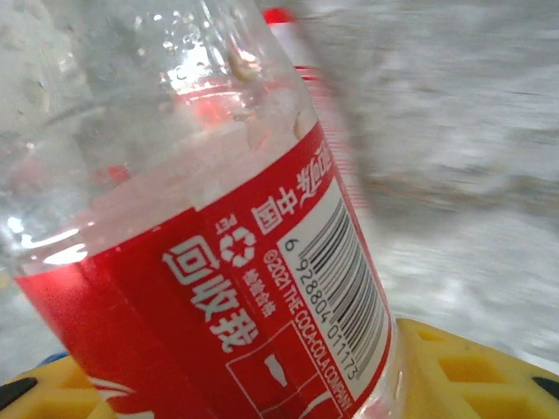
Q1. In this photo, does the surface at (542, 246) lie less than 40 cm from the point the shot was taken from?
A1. yes

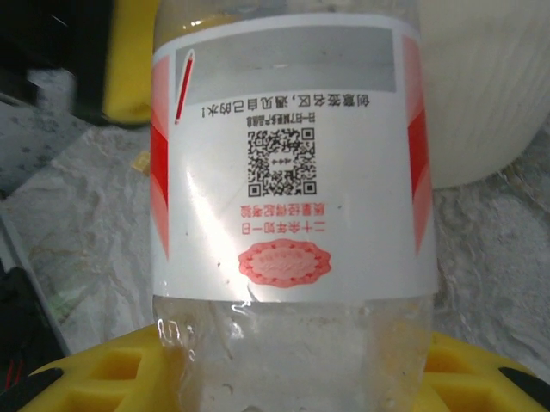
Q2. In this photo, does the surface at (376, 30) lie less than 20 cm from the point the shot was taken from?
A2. yes

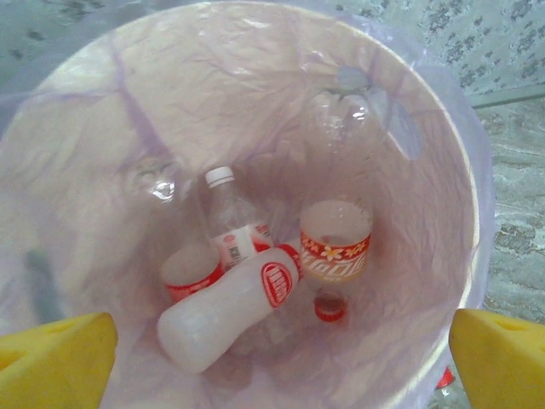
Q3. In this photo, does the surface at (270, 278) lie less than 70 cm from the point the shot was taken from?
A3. yes

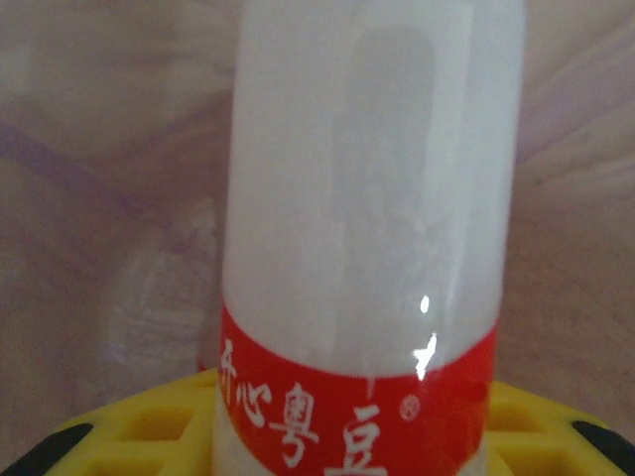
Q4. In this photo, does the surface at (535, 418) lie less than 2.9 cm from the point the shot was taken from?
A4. no

